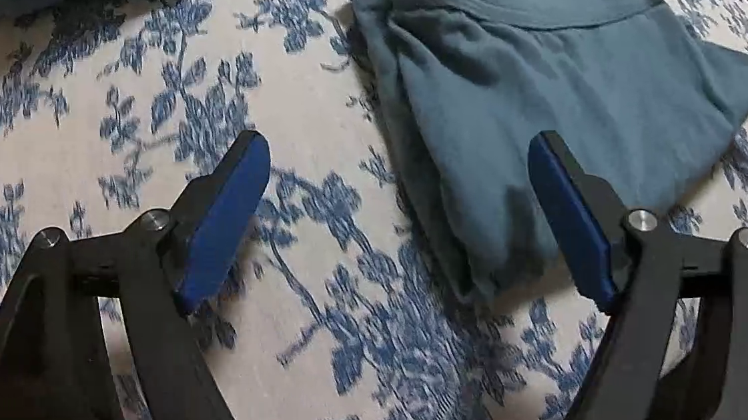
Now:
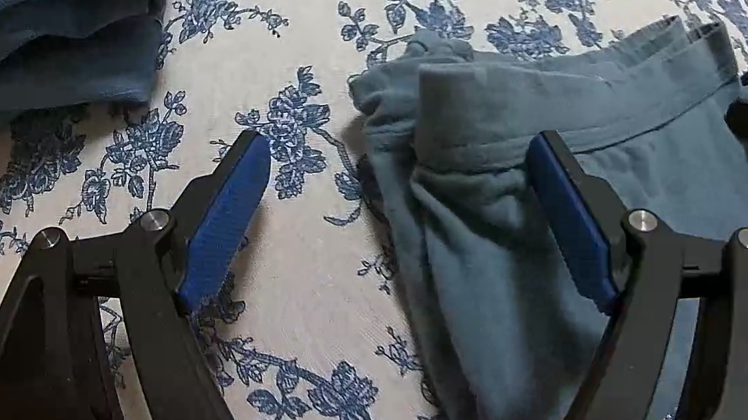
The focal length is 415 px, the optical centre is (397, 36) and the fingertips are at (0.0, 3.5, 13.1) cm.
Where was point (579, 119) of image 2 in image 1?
[516, 4]
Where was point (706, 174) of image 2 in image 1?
[633, 70]
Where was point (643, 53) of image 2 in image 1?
out of view
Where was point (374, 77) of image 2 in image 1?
out of view
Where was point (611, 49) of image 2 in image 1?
out of view
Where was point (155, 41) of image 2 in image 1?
out of view
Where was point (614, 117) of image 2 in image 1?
[548, 11]
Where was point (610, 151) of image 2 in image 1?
[544, 33]
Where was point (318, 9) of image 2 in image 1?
out of view
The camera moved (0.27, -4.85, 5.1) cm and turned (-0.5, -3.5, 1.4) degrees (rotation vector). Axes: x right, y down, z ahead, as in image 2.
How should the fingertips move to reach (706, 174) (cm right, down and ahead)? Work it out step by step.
Match in image 1: (633, 70)
Lens distortion: too large to triangulate
Depth by eye ≈ 13.8 cm
Right of the camera ≈ 13.7 cm
Down from the camera ≈ 6.1 cm
Offset = (right, down, depth) - fingertips = (13.7, 6.1, 13.8) - (0.0, 3.5, 13.1) = (13.7, 2.6, 0.7) cm
Would closing now pinch that exact spot? no
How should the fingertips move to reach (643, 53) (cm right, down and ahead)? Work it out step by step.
Match in image 1: out of view, so can't triangulate
Depth by eye ≈ 17.9 cm
Right of the camera ≈ 12.2 cm
Down from the camera ≈ 0.8 cm
Offset = (right, down, depth) - fingertips = (12.2, 0.8, 17.9) - (0.0, 3.5, 13.1) = (12.2, -2.7, 4.8) cm
Would closing now pinch that exact spot? no
